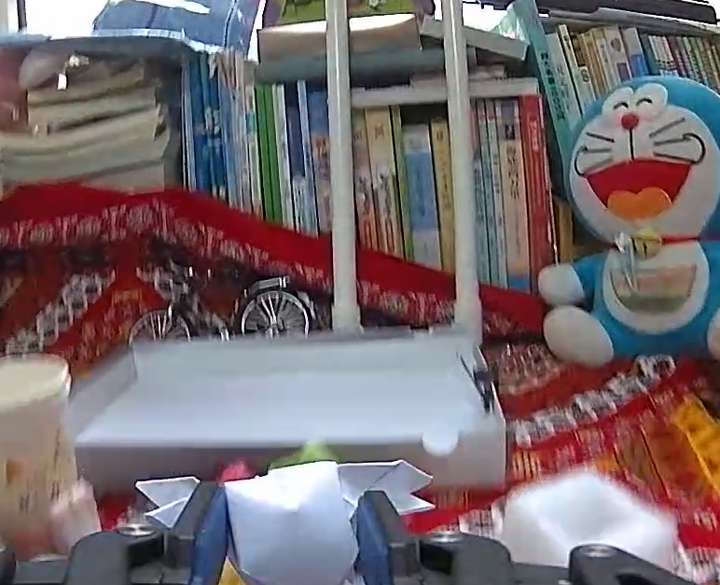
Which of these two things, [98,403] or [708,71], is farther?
[708,71]

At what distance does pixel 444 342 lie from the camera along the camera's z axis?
59.6 centimetres

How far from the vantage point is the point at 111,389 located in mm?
540

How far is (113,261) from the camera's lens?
65.5 cm

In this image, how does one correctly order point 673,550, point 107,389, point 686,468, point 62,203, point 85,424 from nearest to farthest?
point 673,550 < point 686,468 < point 85,424 < point 107,389 < point 62,203

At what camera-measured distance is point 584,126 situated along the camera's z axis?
1.893 feet

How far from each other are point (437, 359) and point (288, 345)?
0.13m

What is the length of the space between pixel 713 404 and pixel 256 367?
1.243 ft

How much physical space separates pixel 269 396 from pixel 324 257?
6.41 inches

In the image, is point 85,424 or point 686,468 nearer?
point 686,468

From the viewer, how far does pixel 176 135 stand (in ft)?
2.16

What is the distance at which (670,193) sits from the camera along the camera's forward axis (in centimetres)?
51.4

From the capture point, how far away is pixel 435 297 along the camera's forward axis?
0.66 meters

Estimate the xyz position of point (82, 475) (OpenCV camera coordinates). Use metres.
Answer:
(-0.168, 0.111, 0.389)

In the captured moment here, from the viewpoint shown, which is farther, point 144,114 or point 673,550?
point 144,114

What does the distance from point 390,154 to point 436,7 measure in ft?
0.59

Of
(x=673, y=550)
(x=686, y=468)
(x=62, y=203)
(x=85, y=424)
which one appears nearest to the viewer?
(x=673, y=550)

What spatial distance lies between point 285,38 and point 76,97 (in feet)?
0.75

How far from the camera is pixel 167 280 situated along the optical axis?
25.95 inches

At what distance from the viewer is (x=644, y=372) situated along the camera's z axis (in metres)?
0.54

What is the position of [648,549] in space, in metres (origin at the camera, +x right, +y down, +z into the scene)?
(0.108, 0.091, 0.227)

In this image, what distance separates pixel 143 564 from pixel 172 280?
59.4 centimetres

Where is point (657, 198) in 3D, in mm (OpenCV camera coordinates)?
(239, -77, 519)
